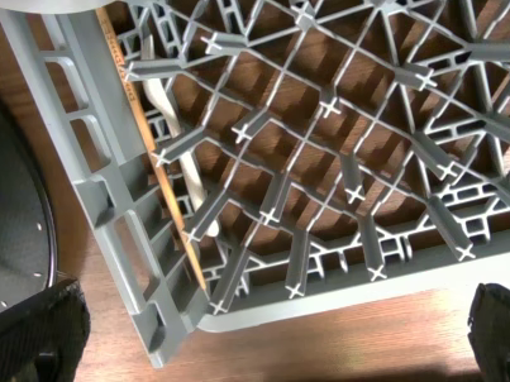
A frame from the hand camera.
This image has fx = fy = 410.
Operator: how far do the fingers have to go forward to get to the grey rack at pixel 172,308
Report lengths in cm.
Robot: 16.0
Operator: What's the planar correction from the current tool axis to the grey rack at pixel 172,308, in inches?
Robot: 3.2 left, 6.4 down
